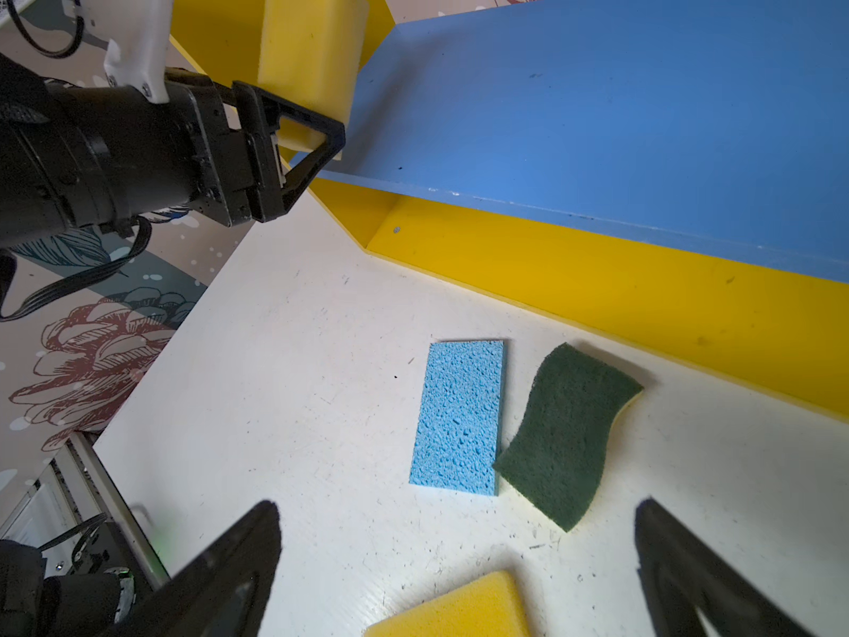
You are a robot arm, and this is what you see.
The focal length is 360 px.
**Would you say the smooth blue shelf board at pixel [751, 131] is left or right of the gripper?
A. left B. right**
B

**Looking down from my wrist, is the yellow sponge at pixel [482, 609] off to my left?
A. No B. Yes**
A

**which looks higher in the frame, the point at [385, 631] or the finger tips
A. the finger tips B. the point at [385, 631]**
A

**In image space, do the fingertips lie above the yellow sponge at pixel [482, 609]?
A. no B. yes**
B

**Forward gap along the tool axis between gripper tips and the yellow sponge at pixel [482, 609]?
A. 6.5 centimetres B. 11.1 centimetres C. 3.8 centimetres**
A

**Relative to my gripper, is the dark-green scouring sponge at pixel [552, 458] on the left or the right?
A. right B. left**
A

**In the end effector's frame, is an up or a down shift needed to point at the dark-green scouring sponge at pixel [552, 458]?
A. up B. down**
B

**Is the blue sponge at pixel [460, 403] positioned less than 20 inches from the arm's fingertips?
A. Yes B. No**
A

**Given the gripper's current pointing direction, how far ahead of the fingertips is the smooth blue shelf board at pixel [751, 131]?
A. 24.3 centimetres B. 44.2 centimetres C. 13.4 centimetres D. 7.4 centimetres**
C

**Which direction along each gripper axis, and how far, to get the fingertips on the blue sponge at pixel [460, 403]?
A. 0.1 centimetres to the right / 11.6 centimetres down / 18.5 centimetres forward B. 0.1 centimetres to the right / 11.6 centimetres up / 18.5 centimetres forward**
A

